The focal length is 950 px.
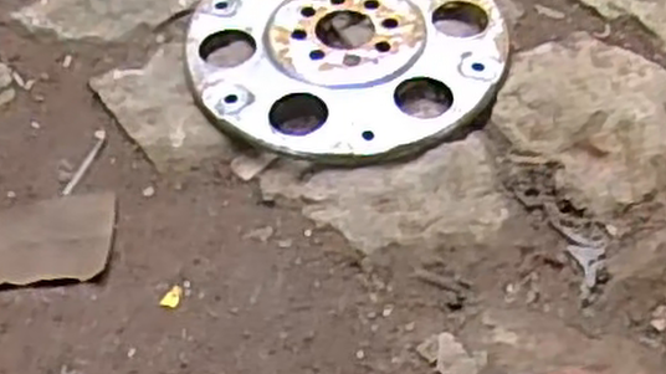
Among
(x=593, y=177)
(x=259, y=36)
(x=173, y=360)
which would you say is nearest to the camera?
(x=173, y=360)

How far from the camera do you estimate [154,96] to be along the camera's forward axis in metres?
0.765

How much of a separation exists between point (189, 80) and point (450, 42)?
0.699 ft

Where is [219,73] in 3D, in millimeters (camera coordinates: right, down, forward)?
(-91, -91, 763)

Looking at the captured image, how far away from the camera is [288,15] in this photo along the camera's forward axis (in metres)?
0.794

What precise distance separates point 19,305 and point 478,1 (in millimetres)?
441

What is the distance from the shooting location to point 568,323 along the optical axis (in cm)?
63.6

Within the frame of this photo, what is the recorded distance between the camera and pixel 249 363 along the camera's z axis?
24.88 inches

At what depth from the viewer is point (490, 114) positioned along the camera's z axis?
0.745m

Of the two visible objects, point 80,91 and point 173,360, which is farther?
point 80,91

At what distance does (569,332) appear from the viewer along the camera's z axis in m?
0.629

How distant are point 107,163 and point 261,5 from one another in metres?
0.191

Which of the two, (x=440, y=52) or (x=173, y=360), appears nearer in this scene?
(x=173, y=360)

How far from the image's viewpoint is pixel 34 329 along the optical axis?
65.1cm

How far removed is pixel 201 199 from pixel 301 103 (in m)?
0.108

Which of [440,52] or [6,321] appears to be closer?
[6,321]

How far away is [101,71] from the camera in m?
0.790

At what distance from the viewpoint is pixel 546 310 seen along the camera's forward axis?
2.112 ft

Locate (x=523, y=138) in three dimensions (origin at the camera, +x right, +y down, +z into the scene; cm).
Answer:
(14.6, -3.7, 72.8)

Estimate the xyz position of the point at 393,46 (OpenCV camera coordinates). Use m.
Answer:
(0.048, -0.113, 0.764)

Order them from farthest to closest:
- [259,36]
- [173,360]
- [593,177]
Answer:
[259,36] > [593,177] > [173,360]

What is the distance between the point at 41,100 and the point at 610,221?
1.495ft

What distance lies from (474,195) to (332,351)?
160 millimetres
